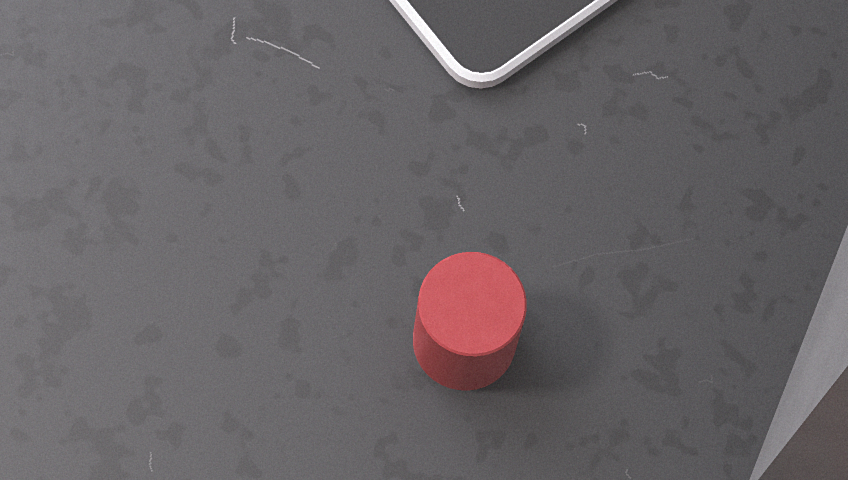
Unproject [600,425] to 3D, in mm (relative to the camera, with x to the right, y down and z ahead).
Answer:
(47, 49, 682)

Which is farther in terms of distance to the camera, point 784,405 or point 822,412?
point 784,405

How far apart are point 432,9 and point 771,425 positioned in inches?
5.77

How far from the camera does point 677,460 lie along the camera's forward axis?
68.0cm

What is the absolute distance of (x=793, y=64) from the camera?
28.17 inches

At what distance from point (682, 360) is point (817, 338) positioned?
5.0cm

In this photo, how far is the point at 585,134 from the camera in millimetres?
706

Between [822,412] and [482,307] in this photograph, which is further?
[482,307]

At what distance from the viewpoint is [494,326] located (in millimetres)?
651

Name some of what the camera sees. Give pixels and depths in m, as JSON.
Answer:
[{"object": "cylinder", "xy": [468, 320], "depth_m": 0.651}]

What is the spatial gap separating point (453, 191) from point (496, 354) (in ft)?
0.21

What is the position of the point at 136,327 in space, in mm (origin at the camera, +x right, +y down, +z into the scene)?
(-77, 23, 684)

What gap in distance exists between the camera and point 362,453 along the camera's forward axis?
0.68 metres

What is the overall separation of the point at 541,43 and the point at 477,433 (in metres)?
0.11

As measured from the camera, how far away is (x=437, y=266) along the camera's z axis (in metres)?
0.66

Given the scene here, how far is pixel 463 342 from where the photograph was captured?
2.130 feet

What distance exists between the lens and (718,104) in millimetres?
711

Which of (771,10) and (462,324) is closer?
(462,324)
